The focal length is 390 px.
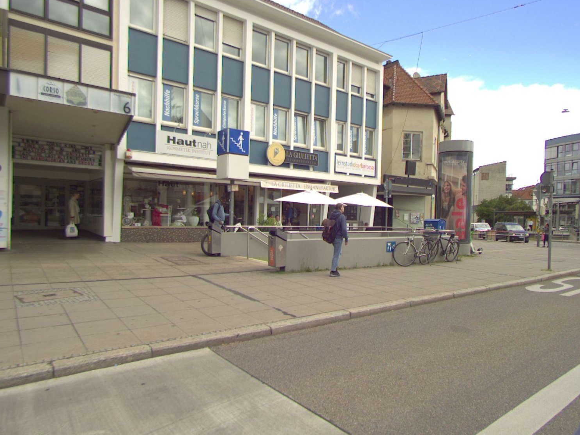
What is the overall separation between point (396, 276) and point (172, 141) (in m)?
9.92

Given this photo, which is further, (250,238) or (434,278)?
(250,238)

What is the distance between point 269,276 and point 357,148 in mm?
14814

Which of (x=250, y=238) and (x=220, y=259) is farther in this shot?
(x=250, y=238)

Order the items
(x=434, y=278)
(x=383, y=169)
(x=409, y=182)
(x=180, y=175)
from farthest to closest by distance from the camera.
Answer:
(x=383, y=169) → (x=409, y=182) → (x=180, y=175) → (x=434, y=278)

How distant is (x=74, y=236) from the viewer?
45.6ft

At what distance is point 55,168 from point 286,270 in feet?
37.7

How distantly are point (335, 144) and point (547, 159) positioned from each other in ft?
252

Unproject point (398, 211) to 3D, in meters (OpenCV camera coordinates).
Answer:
(6.96, -0.39, 24.68)

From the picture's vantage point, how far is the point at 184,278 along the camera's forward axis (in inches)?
293

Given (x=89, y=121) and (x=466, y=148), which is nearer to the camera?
(x=89, y=121)

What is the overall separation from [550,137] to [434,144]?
67.9 meters

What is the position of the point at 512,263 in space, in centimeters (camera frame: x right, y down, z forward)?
(758, 150, 1308)

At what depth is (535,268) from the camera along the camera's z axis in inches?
446

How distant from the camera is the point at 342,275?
874 cm

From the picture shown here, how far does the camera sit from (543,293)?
26.3ft

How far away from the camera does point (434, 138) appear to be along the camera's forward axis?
82.5 ft

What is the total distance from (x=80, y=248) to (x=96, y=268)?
3669 millimetres

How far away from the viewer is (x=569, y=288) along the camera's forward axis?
8639 millimetres

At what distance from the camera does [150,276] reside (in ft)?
24.5

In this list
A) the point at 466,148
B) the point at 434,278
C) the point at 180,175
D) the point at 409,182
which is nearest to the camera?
the point at 434,278

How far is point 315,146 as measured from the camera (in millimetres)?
19174

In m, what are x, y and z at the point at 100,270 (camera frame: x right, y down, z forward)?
(-3.76, 1.02, 7.76)
